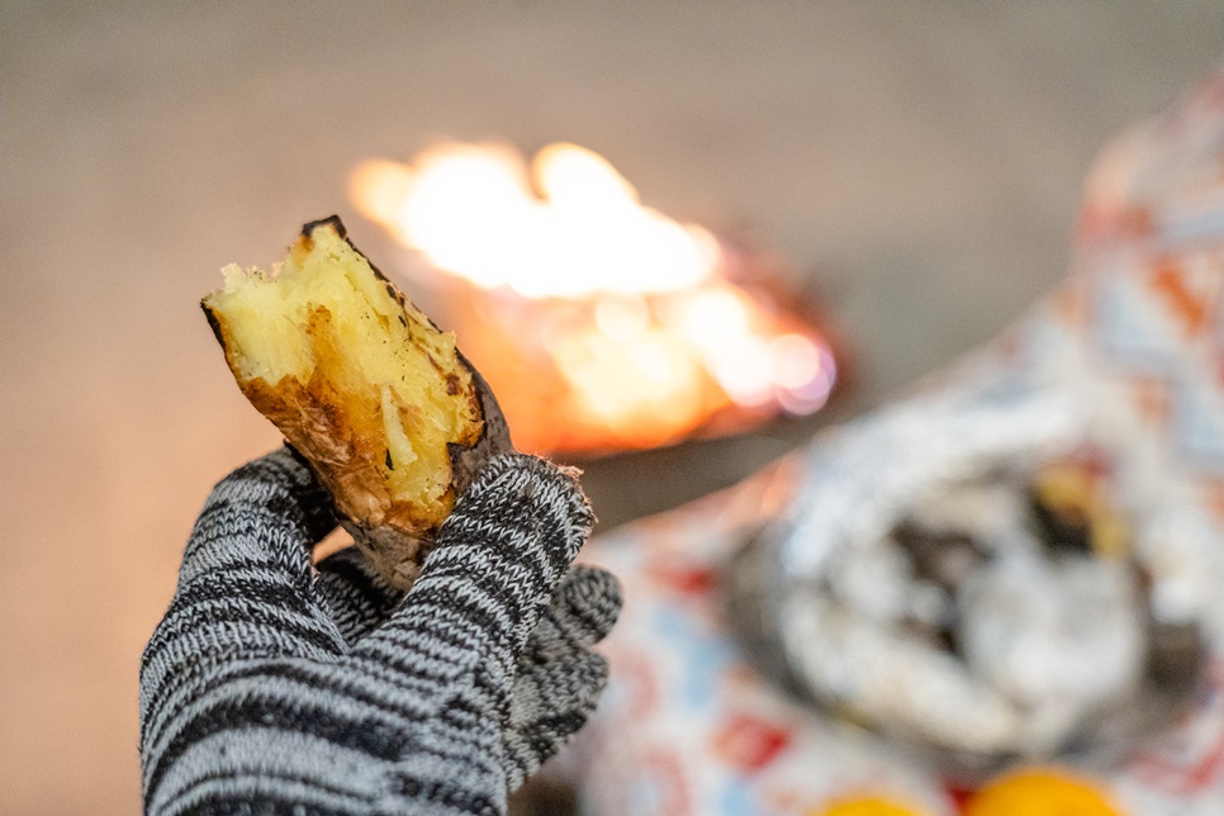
Looking at this photo, what's the depth of the surface at (243, 316)? -> The z-distance from the camera to the surface at (243, 316) is 394 mm.
320 mm — is the surface at (725, 553) closer than that to the camera? -> No
How far is the foil-wrapped food at (978, 579) located from the roasted sweet potato at (360, 392)? -> The foil-wrapped food at (978, 579) and the roasted sweet potato at (360, 392) sit about 373 mm from each other.
I'd like the distance from the camera to the foil-wrapped food. -> From the lens, the foil-wrapped food is about 672 mm away.
Determine the distance from the surface at (929, 518) to the surface at (404, 640). -> The actual distance between the surface at (929, 518) and the surface at (404, 640) is close to 407 mm.
The roasted sweet potato at (360, 392) is how far from the camera? -> The camera's distance to the roasted sweet potato at (360, 392) comes out to 409 mm.
Compare the surface at (404, 640) with the surface at (929, 518): which one is closer to the camera? -> The nearer to the camera, of the surface at (404, 640) and the surface at (929, 518), is the surface at (404, 640).
